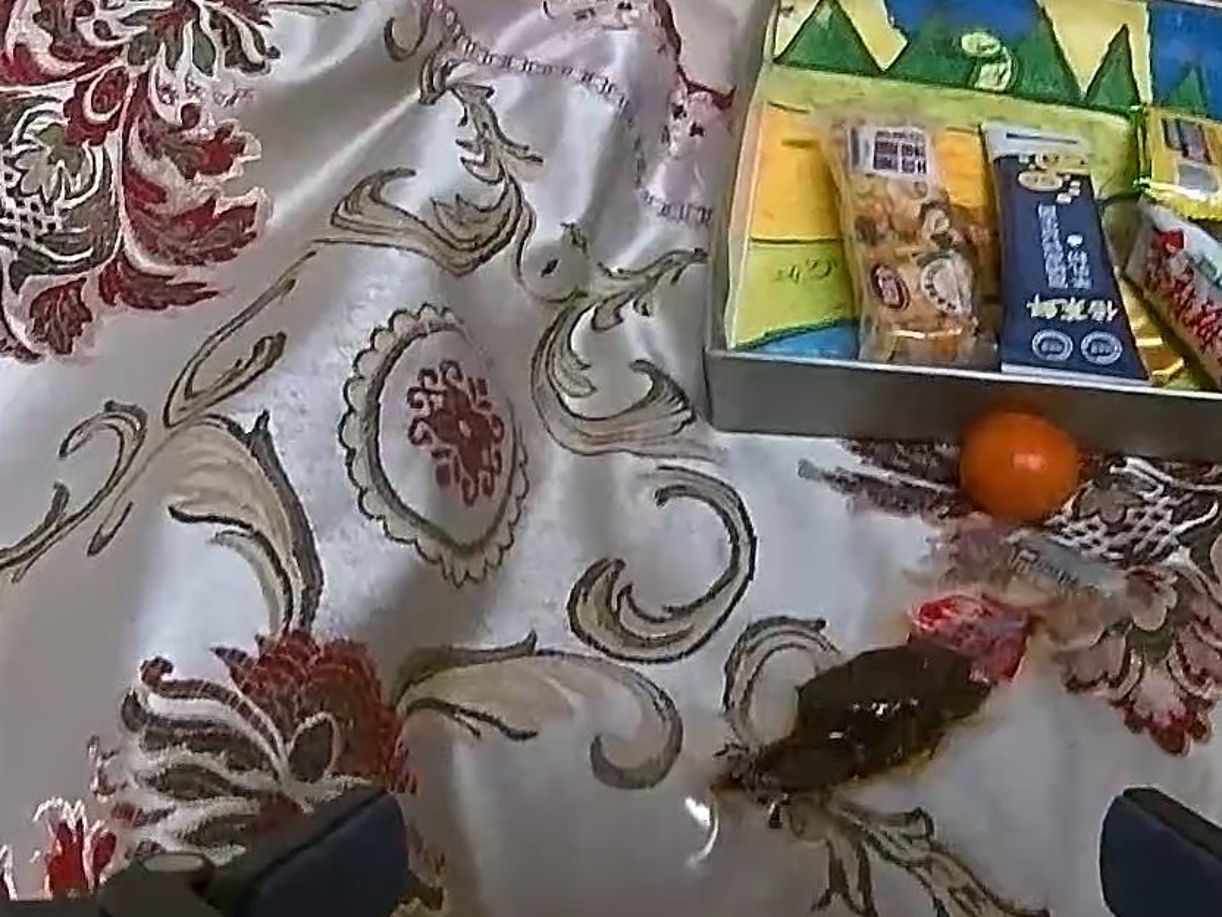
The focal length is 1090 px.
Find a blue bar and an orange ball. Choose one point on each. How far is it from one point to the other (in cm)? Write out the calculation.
Blue bar: at (1061, 269), depth ≈ 32.5 cm
Orange ball: at (1020, 466), depth ≈ 28.5 cm
Offset across the image ≈ 6.9 cm
Depth offset = 32.5 - 28.5 = 4.0 cm
Total distance = √(offset across the image² + depth offset²) = √(6.9² + 4.0²) = 8.0 cm
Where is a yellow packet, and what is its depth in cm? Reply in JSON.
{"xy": [1202, 157], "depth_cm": 35.5}
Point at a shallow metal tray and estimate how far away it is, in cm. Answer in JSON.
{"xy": [1187, 431], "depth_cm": 29.8}
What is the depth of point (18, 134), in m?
0.266
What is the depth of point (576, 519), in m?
0.278
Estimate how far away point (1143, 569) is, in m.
0.271
